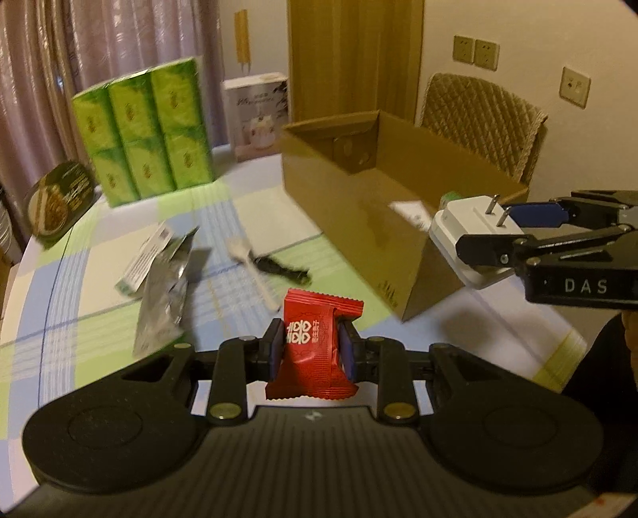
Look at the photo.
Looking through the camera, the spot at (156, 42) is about 100 cm away.
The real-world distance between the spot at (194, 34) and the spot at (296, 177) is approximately 122 cm.
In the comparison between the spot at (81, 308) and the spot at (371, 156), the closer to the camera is the spot at (81, 308).
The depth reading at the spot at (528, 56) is 51 cm.
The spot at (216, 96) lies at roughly 132 cm from the camera.
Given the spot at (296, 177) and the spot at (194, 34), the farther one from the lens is the spot at (194, 34).
